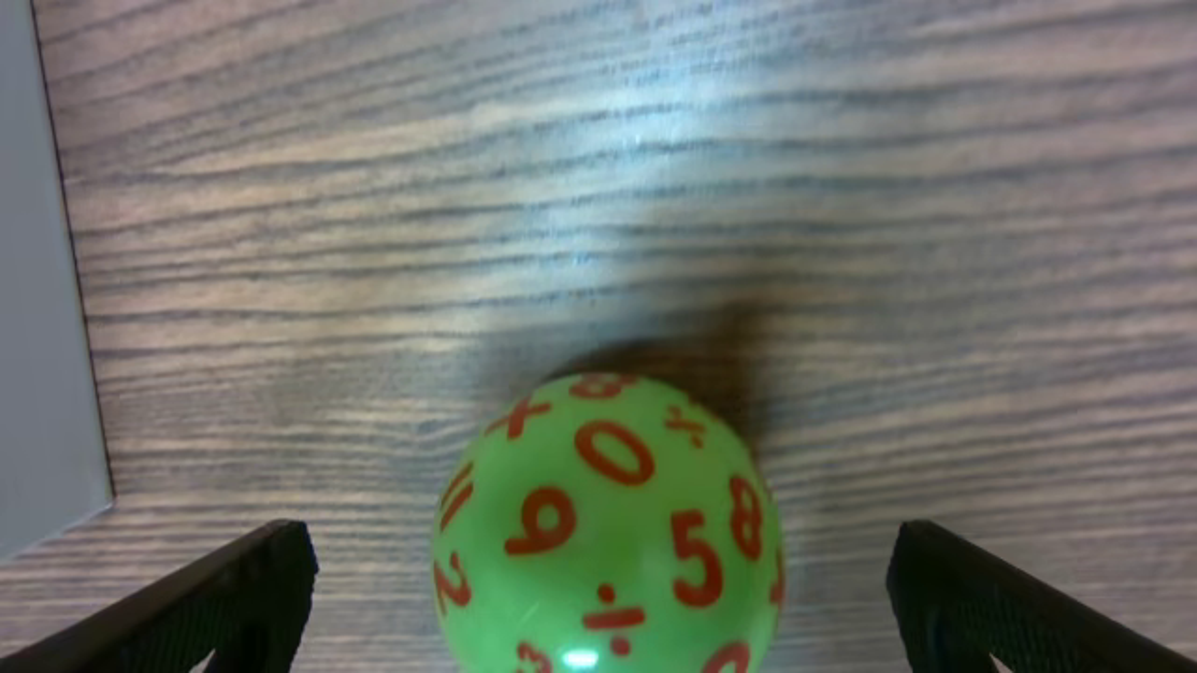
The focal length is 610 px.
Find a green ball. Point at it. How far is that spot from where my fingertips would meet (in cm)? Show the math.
Where the fingertips would meet: pixel (591, 556), depth: about 9.5 cm
Green ball: pixel (608, 567), depth: about 8.5 cm
Ahead = object depth - fingertip depth = 8.5 - 9.5 = -1.0 cm
Right of the fingertips: about 0.2 cm
Down from the fingertips: about -0.2 cm
Distance = sqrt(ahead^2 + right^2 + down^2) = sqrt((-1.0)^2 + 0.2^2 + (-0.2)^2) = 1.0 cm
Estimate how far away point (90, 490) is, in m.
0.163
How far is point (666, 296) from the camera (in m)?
0.140
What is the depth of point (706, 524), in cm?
9.1
